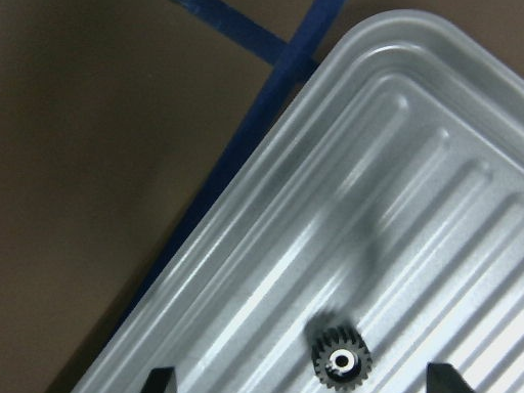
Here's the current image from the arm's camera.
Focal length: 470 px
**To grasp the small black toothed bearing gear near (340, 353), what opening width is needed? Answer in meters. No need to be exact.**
around 0.02 meters

